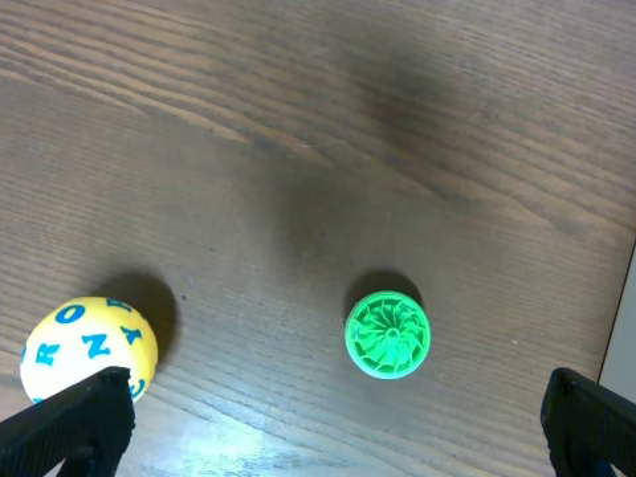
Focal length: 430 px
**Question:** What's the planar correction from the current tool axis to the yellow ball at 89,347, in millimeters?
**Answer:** You'd move 119 mm left and 69 mm down.

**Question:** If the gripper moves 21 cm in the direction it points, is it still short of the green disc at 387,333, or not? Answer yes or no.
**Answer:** no

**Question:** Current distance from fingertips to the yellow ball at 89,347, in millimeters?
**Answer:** Estimated at 168 mm.

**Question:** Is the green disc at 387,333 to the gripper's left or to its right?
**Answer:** Pretty sure it's right.

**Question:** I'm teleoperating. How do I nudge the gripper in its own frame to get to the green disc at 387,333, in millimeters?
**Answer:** Shift 34 mm right, 90 mm down and 134 mm forward.

